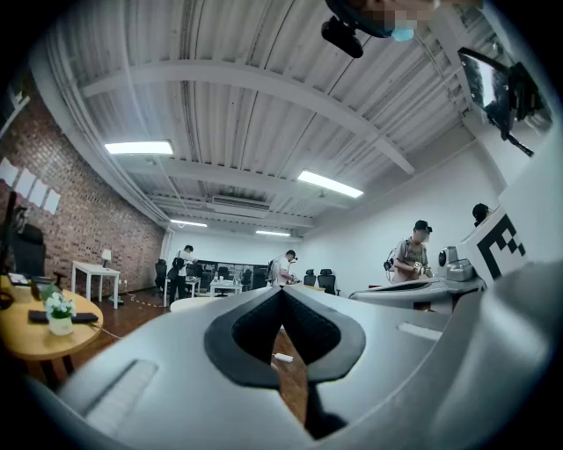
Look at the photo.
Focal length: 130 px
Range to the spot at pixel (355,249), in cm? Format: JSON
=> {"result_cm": 298.6}
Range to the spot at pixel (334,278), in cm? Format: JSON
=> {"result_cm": 343.5}
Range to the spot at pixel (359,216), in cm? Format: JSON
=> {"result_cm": 298.8}
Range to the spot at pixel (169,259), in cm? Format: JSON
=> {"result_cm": 394.9}
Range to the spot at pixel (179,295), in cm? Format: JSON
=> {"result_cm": 242.9}
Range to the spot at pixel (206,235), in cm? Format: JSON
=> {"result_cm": 465.0}
